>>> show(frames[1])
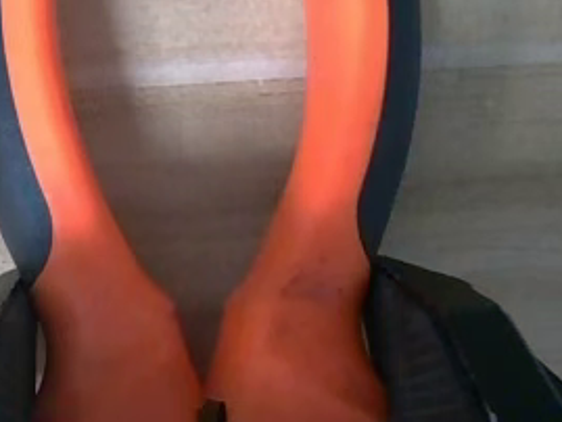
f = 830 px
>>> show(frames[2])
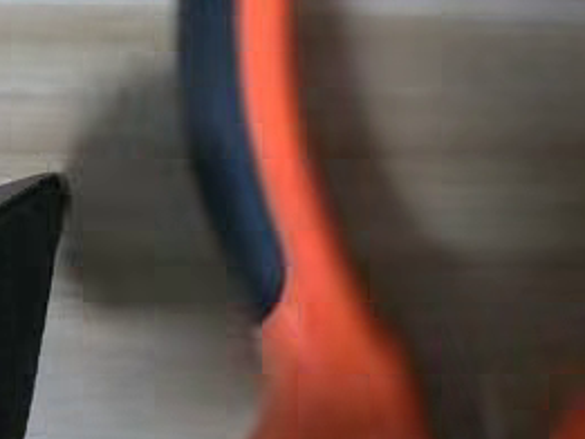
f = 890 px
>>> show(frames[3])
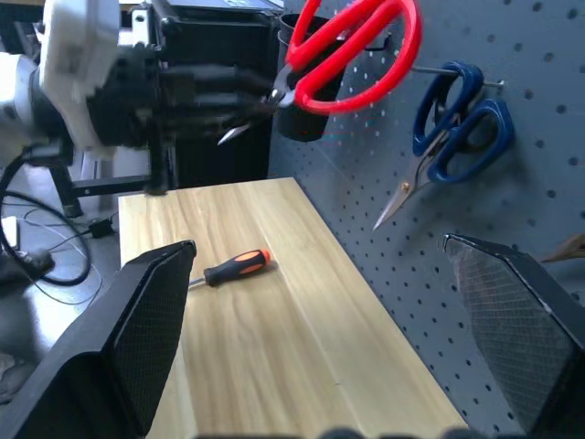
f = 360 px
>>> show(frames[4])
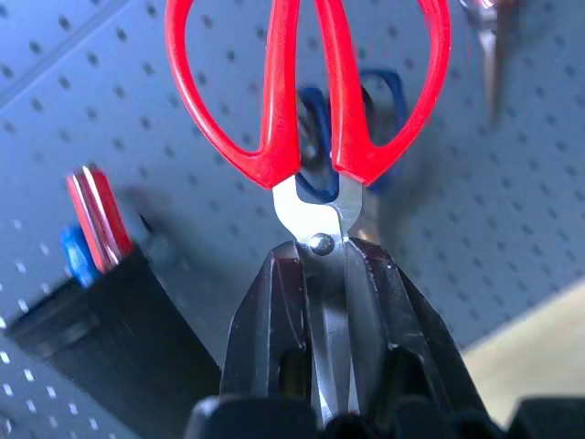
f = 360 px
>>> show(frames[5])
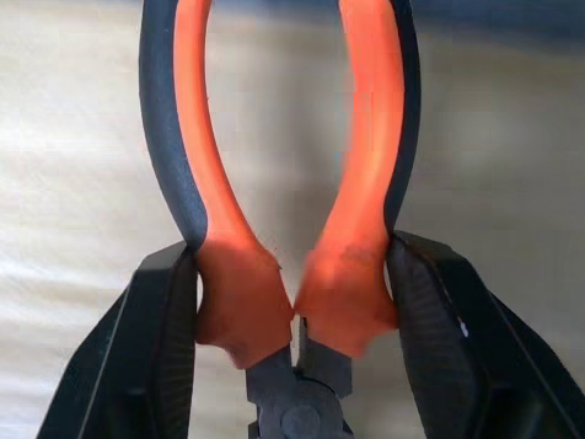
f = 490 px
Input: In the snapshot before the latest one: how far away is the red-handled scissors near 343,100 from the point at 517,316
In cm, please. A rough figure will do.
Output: Around 32 cm
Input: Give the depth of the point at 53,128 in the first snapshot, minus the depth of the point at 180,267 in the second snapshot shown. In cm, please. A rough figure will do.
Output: -2 cm
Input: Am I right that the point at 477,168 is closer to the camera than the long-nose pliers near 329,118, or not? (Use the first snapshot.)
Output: No
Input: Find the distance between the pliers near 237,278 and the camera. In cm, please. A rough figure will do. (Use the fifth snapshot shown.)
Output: Around 9 cm
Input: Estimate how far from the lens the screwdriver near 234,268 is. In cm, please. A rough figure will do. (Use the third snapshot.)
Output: Around 44 cm
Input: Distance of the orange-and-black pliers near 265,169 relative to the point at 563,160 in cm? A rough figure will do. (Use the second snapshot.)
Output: Around 4 cm
